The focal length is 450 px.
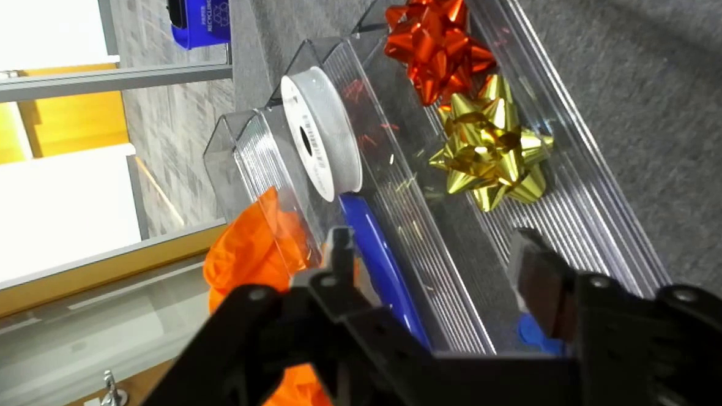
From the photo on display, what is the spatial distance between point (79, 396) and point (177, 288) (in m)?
0.638

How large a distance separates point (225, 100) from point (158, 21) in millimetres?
709

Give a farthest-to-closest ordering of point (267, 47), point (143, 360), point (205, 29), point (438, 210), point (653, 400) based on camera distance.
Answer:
point (143, 360) → point (205, 29) → point (267, 47) → point (438, 210) → point (653, 400)

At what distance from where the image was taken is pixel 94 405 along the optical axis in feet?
5.746

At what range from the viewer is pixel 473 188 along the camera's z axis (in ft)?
0.827

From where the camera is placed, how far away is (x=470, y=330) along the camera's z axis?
27.4 cm

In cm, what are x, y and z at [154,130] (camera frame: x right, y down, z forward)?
(-167.6, -58.7, 362.3)

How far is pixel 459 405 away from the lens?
0.235 feet

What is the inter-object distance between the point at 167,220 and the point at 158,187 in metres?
0.305

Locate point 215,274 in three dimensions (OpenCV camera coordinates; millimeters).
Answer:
(-97, 48, 298)

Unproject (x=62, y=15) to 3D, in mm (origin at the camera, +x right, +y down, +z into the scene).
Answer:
(-2069, -1301, 3092)

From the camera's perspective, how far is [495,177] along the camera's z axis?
0.791 ft

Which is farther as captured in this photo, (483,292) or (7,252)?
(7,252)

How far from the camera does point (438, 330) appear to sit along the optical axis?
11.10 inches

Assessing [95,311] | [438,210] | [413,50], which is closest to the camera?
[413,50]

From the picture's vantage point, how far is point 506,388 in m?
0.087

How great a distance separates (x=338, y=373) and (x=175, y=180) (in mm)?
3635

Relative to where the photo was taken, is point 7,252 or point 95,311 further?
point 7,252

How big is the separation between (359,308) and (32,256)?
4.232m

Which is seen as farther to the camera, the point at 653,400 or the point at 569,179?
the point at 569,179

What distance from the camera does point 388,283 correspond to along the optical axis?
28.9 centimetres

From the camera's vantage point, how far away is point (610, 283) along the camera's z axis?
12.4 centimetres

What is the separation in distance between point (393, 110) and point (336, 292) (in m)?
0.208
